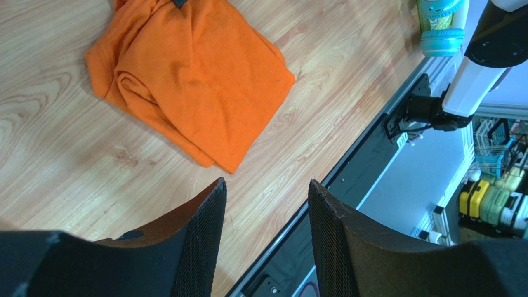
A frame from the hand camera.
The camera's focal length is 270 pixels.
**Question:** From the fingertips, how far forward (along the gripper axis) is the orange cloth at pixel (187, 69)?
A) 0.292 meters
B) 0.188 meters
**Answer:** B) 0.188 meters

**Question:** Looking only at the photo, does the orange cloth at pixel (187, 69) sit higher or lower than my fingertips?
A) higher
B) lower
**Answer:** A) higher

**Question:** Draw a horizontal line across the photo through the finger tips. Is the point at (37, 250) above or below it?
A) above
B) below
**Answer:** B) below

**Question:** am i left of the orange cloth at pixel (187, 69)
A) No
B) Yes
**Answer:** A) No

